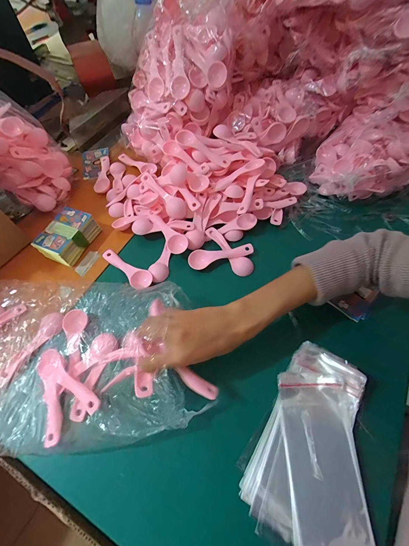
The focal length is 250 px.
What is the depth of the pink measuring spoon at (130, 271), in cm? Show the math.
Edge pixels: (102, 254), (153, 282)
Real size parallel to the image plane ≈ 9.9 cm
Size in pixels = sqrt((153 - 102)^2 + (282 - 254)^2) = 58 px
Distance from the camera = focal length * real size / size in pixels = 250 * 9.9 / 58 = 42.7 cm
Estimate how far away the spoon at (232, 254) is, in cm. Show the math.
Edge pixels: (213, 227), (247, 276)
Real size parallel to the image plane ≈ 10.5 cm
Size in pixels = sqrt((247 - 213)^2 + (276 - 227)^2) = 60 px
Distance from the camera = focal length * real size / size in pixels = 250 * 10.5 / 60 = 43.8 cm
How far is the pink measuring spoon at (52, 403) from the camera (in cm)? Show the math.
Edge pixels: (50, 349), (50, 447)
Real size parallel to the image plane ≈ 12.8 cm
Size in pixels = 447 - 349 = 98 px
Distance from the camera = focal length * real size / size in pixels = 250 * 12.8 / 98 = 32.7 cm
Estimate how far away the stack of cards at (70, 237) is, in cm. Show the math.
Edge pixels: (85, 212), (48, 258)
Real size parallel to the image plane ≈ 10.7 cm
Size in pixels = sqrt((85 - 48)^2 + (258 - 212)^2) = 59 px
Distance from the camera = focal length * real size / size in pixels = 250 * 10.7 / 59 = 45.3 cm
